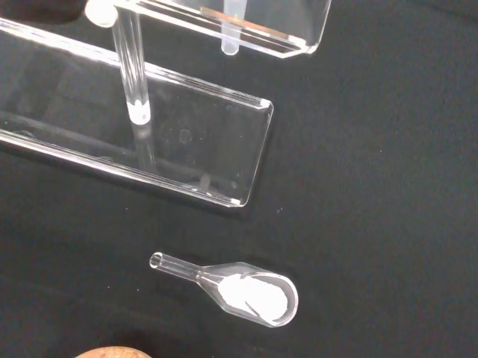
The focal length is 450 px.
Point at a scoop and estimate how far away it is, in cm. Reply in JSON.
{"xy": [252, 294], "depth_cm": 31.9}
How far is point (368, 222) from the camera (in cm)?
36.2
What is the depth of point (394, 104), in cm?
40.5
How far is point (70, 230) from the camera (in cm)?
32.8
